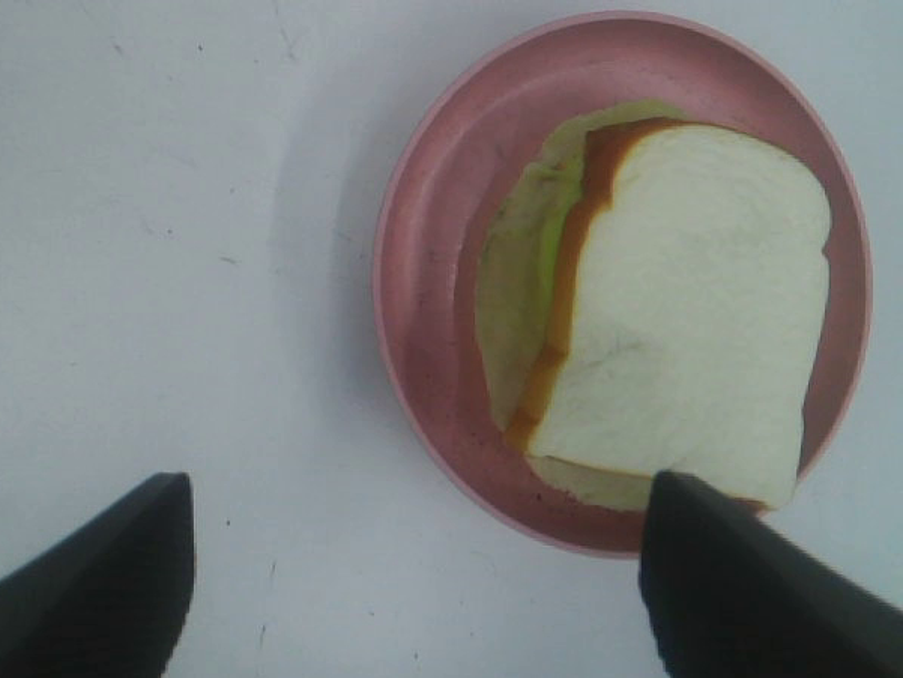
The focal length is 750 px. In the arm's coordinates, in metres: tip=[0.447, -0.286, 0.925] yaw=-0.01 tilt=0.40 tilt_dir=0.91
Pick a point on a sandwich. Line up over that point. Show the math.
Sandwich: at (687, 317)
Where the gripper would land: (298, 391)
Offset right in the picture ≈ 0.133 m
Offset up in the picture ≈ 0.029 m
Picture right, in the arm's axes = (cos(yaw), sin(yaw)) = (cos(-0.01), sin(-0.01)) = (1.000, -0.010)
Picture up, in the arm's axes = (-sin(yaw), cos(yaw)) = (0.010, 1.000)
Move = offset right × picture right + offset up × picture up = 0.133 × (1.000, -0.010) + 0.029 × (0.010, 1.000) = (0.133, 0.028) m
Target = tip + move = (0.447, -0.286) + (0.133, 0.028) = (0.580, -0.258) m
Distance to move = √(0.133² + 0.028²) = 0.136 m
Already lined up (within 0.02 m)? 0.136 ≥ 0.02, so no
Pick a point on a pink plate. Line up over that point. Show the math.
Pink plate: at (437, 256)
Where the gripper would land: (298, 391)
Offset right in the picture ≈ 0.054 m
Offset up in the picture ≈ 0.053 m
Picture right, in the arm's axes = (cos(yaw), sin(yaw)) = (cos(-0.01), sin(-0.01)) = (1.000, -0.010)
Picture up, in the arm's axes = (-sin(yaw), cos(yaw)) = (0.010, 1.000)
Move = offset right × picture right + offset up × picture up = 0.054 × (1.000, -0.010) + 0.053 × (0.010, 1.000) = (0.055, 0.052) m
Target = tip + move = (0.447, -0.286) + (0.055, 0.052) = (0.502, -0.234) m
Distance to move = √(0.055² + 0.052²) = 0.076 m
Already lined up (within 0.02 m)? 0.076 ≥ 0.02, so no
